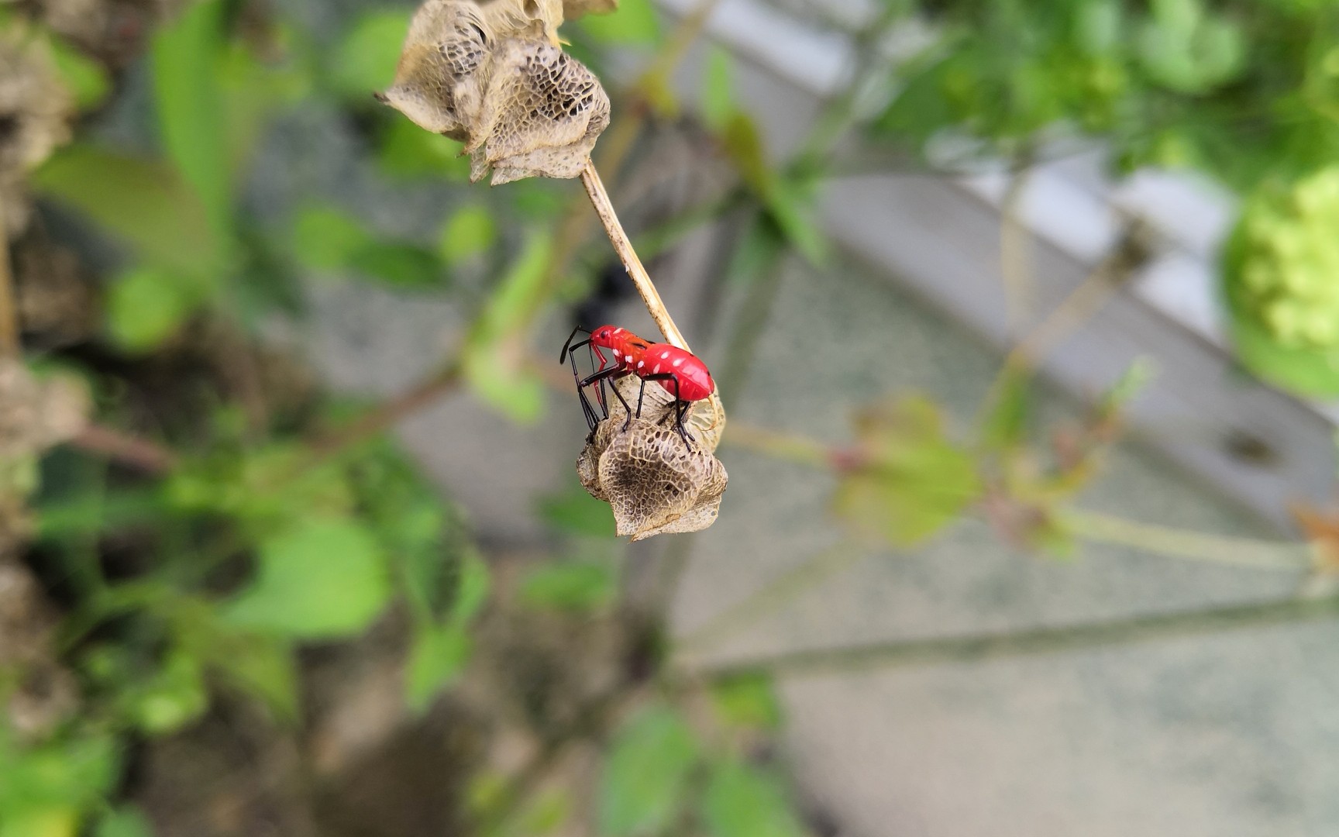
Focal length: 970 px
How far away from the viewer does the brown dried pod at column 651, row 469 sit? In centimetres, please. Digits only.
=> 9.2
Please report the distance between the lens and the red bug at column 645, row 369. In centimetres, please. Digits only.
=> 9.4
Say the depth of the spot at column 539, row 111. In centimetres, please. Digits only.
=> 8.8
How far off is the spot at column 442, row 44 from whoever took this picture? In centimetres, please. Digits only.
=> 8.5
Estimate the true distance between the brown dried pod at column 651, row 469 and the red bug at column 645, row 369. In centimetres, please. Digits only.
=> 1.0
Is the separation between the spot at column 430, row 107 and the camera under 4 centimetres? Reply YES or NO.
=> NO
